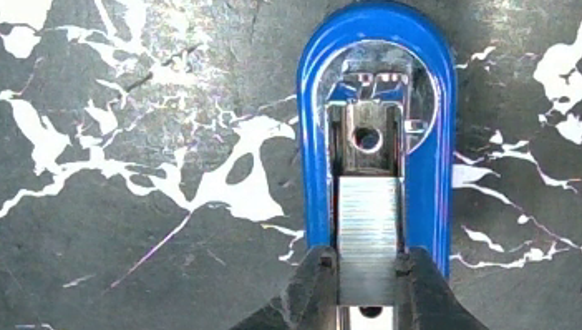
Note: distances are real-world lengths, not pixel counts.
**Question:** The point at x=224, y=291 to the point at x=496, y=309, how far?
**Answer:** That's roughly 2.8 inches.

**Question:** how far away is the point at x=85, y=85 from the point at x=55, y=9
**Answer:** My estimate is 0.7 inches.

**Question:** Guess how far the point at x=489, y=229 is from the lens.
**Answer:** It's 7.0 inches away.

**Question:** How far is the point at x=456, y=17 from where the picture was taken?
**Answer:** The camera is 6.4 inches from the point at x=456, y=17.

**Question:** How far is it from the point at x=43, y=228 over to the point at x=456, y=17?
**Answer:** Estimated: 4.6 inches.

